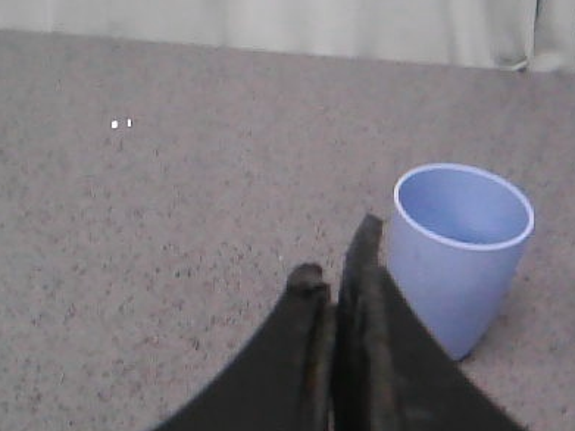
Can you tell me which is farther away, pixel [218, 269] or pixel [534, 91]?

pixel [534, 91]

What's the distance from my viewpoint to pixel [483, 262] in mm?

370 mm

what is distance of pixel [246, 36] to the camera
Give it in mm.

778 mm

